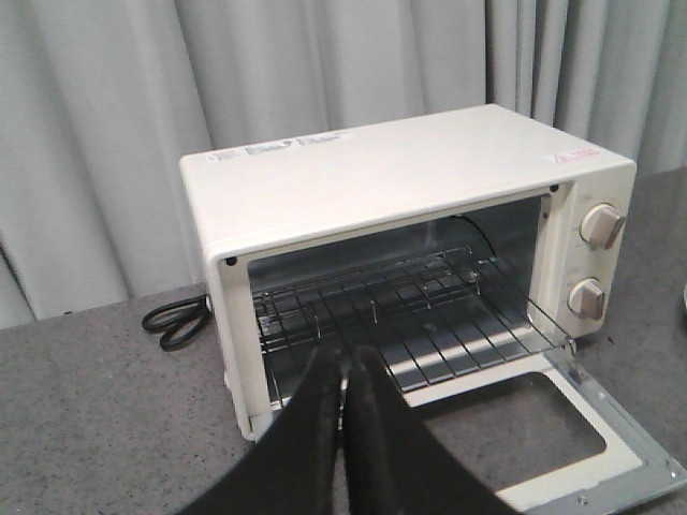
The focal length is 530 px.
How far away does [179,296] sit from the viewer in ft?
2.168

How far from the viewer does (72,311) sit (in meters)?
0.643

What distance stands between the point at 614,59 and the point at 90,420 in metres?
0.836

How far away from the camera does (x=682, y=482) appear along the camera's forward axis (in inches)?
14.53

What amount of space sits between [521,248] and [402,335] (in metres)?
0.140

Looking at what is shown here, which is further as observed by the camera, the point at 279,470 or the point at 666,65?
the point at 666,65

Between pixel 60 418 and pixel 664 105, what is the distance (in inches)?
37.70

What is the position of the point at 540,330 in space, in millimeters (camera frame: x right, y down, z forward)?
(182, 88, 494)

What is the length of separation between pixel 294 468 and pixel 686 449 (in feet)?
1.568

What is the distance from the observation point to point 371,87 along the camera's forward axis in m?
0.659

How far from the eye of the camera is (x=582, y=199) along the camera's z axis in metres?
0.426

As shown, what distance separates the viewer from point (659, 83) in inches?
33.64

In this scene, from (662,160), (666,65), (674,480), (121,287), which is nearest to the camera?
(674,480)

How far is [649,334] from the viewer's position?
549mm

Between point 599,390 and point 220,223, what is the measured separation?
0.333 metres

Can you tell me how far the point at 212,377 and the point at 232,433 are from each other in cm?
8.0

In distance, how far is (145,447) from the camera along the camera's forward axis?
0.459 m

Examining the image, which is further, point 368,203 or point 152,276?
point 152,276

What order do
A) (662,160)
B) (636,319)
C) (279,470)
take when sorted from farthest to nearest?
1. (662,160)
2. (636,319)
3. (279,470)

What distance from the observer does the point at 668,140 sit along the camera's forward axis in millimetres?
907

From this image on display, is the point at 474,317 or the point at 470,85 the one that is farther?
the point at 470,85

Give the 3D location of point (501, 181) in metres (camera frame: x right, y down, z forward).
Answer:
(0.123, -0.042, 0.412)

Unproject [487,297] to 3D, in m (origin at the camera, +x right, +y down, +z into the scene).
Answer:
(0.151, 0.065, 0.556)
